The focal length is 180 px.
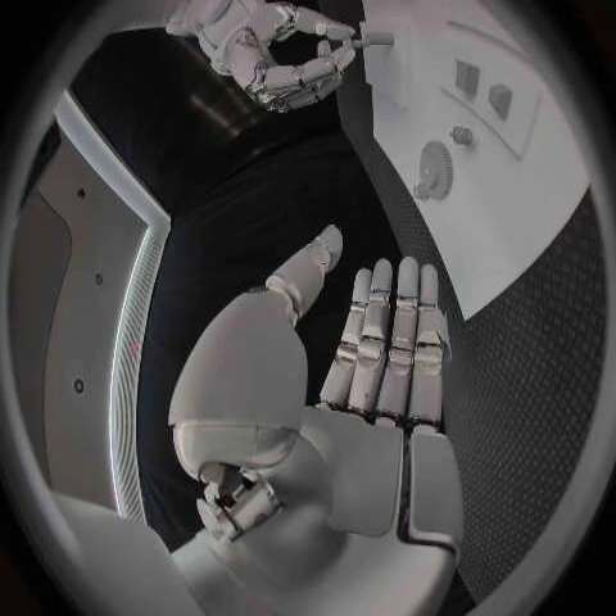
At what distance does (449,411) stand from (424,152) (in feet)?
1.164

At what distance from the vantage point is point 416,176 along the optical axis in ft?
0.726

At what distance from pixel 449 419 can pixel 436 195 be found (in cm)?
31.9

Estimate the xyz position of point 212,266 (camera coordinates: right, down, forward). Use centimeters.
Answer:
(-64.0, -21.8, 100.1)

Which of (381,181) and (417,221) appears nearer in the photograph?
(417,221)

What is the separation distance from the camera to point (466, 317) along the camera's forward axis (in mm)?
176

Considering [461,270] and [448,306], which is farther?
[448,306]

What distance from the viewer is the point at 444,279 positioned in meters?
0.228

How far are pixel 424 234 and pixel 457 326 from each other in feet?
0.456

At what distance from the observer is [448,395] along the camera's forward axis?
25.3cm

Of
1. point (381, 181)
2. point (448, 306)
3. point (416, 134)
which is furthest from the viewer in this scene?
point (381, 181)

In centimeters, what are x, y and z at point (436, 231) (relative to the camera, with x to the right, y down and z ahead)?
(18.6, -9.1, 20.7)

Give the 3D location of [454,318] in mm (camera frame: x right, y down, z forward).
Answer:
(224, 13, 216)

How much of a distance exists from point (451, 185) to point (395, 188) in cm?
20.1

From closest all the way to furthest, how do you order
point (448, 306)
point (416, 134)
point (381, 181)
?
point (416, 134), point (448, 306), point (381, 181)

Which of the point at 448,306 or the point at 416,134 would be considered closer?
the point at 416,134

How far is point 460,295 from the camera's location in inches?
7.25

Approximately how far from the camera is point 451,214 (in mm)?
164

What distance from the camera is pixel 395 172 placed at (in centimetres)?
29.7

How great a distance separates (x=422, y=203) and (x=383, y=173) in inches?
7.51

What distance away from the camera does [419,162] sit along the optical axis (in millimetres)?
198

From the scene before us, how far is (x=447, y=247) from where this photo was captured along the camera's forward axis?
192mm

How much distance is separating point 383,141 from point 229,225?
106.5 centimetres
